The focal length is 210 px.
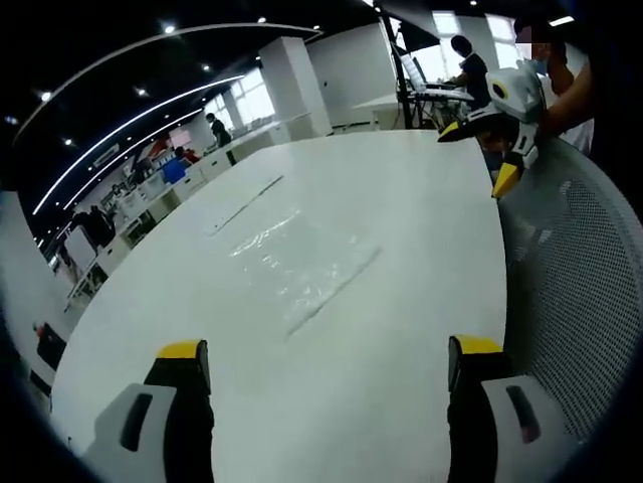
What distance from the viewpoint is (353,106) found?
3.662 meters

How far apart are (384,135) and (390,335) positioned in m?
0.755

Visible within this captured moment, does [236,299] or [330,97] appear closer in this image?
[236,299]

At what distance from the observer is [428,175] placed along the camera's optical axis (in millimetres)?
415

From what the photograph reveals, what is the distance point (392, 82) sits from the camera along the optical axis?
2988 mm

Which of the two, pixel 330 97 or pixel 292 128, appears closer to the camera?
pixel 292 128

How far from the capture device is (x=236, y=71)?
3518 millimetres

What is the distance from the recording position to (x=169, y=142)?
168.08 inches

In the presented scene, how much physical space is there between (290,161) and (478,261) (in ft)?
2.358

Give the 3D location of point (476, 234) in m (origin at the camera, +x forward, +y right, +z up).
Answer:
(0.255, 0.217, 0.011)

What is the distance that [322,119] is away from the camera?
359.5 centimetres

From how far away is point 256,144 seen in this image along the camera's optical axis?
8.742 ft

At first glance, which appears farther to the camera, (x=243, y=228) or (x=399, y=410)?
(x=243, y=228)

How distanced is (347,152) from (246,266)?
50.5 cm

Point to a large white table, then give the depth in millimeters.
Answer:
[401, 232], 306 millimeters

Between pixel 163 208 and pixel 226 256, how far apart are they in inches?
111.59

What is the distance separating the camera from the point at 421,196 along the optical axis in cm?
36.2

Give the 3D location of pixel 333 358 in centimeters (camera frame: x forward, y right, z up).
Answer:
(19.5, 0.6, -11.8)
